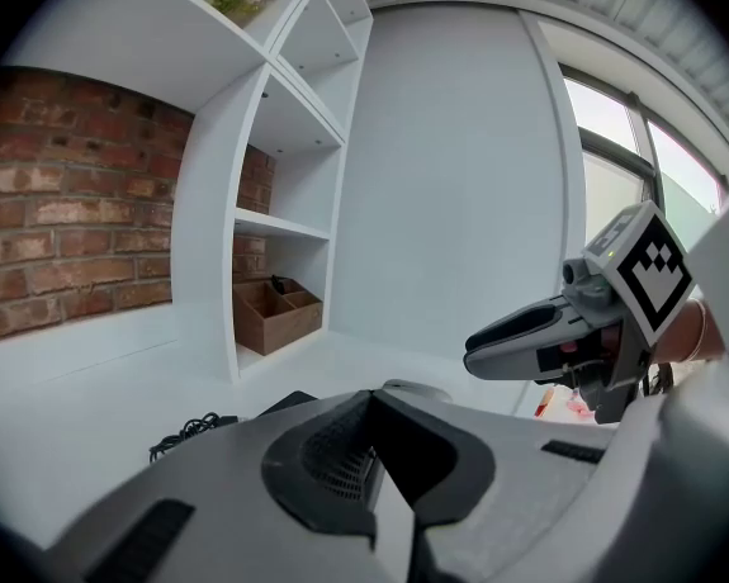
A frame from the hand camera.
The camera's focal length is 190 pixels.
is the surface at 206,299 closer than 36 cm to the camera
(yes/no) Yes
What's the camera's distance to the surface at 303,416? Roughly 7.1 cm.
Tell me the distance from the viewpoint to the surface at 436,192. Roughly 40.3 cm.
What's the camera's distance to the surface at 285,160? The depth is 47.9 cm.
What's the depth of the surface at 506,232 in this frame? Looks like 36.5 cm.
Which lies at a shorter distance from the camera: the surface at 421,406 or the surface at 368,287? That's the surface at 421,406.
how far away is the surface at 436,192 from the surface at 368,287 I get 28.1 cm.
